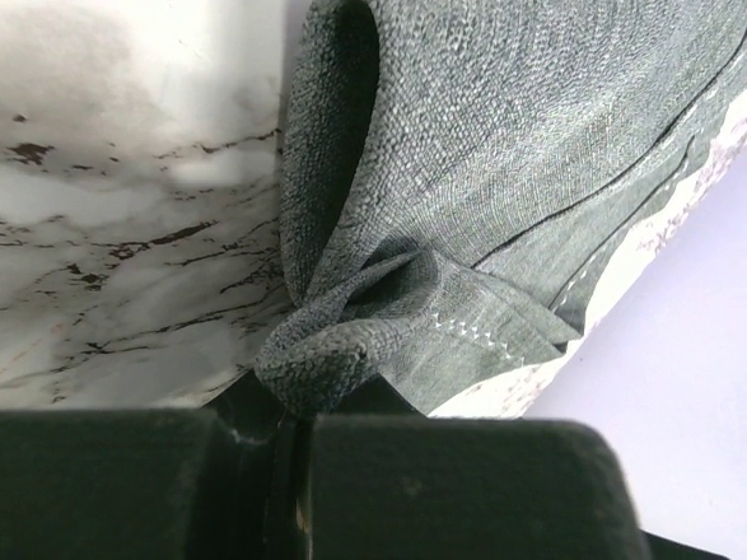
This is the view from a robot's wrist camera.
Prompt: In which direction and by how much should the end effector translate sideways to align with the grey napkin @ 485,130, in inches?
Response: right by 1.4

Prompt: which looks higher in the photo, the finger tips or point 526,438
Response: the finger tips

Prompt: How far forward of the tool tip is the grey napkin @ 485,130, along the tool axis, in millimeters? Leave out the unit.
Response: 8

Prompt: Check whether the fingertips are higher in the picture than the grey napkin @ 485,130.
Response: no

